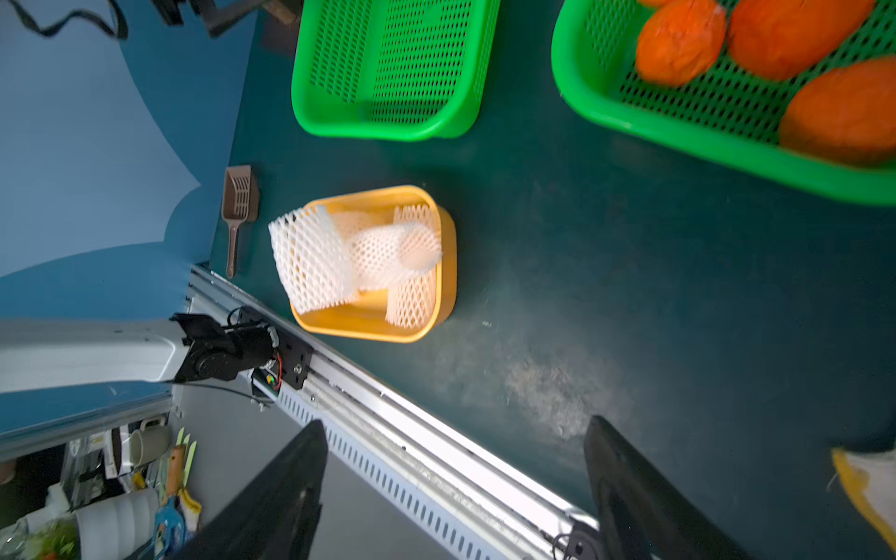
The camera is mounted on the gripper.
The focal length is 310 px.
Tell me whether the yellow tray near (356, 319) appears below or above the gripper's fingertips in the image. Above
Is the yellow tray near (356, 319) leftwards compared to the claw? Yes
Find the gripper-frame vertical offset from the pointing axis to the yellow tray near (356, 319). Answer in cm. down 17.4
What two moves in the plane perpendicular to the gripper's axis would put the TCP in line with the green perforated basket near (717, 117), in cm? right 23.4, up 7.0
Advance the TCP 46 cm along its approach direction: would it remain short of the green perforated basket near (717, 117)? No
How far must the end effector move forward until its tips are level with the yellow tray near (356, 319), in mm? 295
